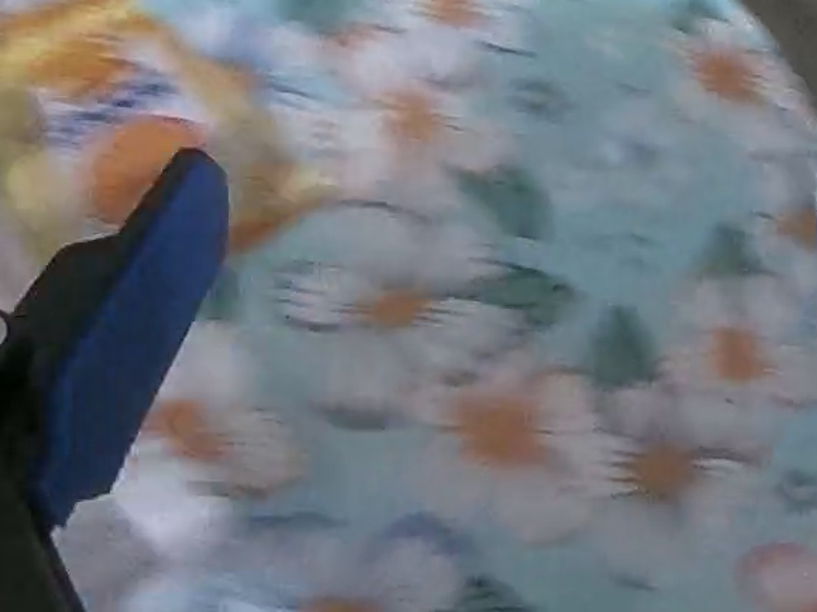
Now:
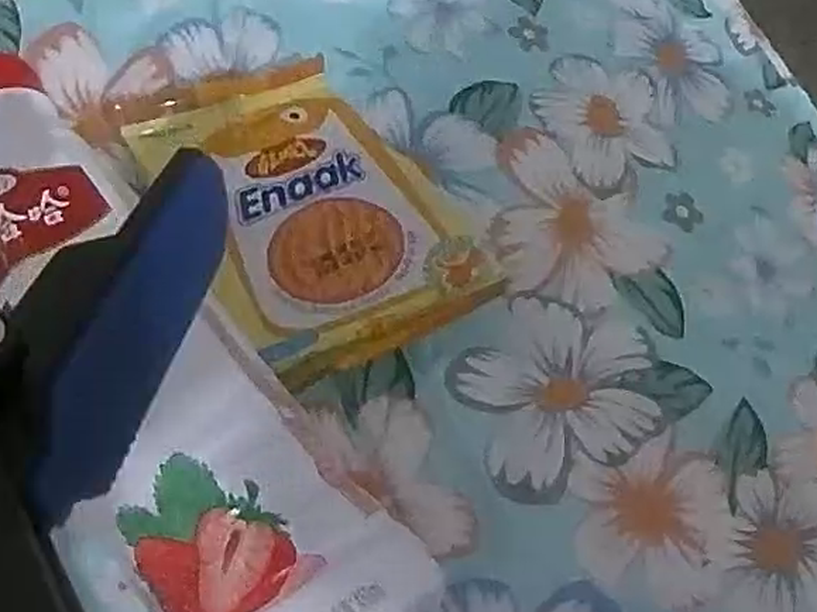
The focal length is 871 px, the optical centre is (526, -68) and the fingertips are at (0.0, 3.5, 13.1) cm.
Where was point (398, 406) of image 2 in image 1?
[216, 330]
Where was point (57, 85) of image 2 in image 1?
out of view
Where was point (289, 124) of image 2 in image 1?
[101, 46]
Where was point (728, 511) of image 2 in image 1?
[601, 430]
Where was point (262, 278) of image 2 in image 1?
[70, 205]
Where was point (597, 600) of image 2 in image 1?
[446, 533]
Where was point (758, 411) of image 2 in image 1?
[634, 316]
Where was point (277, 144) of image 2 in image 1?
[91, 68]
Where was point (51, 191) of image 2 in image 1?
out of view
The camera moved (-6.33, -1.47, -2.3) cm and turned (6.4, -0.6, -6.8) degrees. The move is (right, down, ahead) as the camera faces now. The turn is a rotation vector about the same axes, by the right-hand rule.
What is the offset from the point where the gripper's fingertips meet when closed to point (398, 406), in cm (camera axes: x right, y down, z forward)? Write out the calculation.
Same point in image 1: (216, 330)
Lens distortion: too large to triangulate
Depth ≈ 23.1 cm
Right of the camera ≈ -3.8 cm
Down from the camera ≈ 14.2 cm
From the fingertips = (right, down, depth) − fingertips = (-3.8, 14.2, 23.1) − (0.0, 3.5, 13.1) = (-3.8, 10.7, 10.0) cm
Between the fingers? no
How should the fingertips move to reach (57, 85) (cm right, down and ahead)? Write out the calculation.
Same point in image 1: out of view, so can't triangulate
Depth ≈ 26.0 cm
Right of the camera ≈ -15.9 cm
Down from the camera ≈ 5.2 cm
From the fingertips = (right, down, depth) − fingertips = (-15.9, 5.2, 26.0) − (0.0, 3.5, 13.1) = (-15.9, 1.7, 12.9) cm
Between the fingers? no
